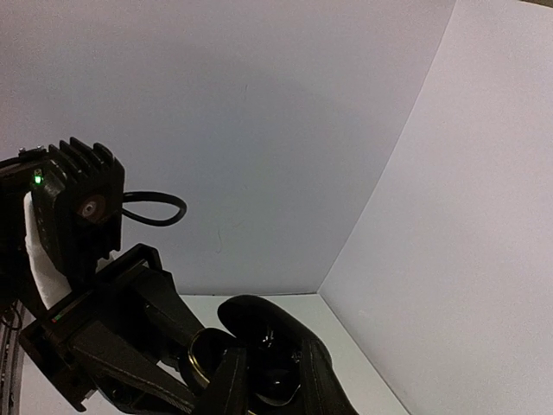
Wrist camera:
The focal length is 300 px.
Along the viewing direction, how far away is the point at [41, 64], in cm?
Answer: 31.1 cm
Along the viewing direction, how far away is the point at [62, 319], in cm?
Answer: 11.4 cm
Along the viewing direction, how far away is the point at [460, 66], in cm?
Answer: 52.7 cm
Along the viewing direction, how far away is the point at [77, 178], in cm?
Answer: 8.8 cm
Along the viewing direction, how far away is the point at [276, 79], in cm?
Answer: 48.3 cm
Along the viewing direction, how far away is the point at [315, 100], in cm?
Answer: 53.5 cm
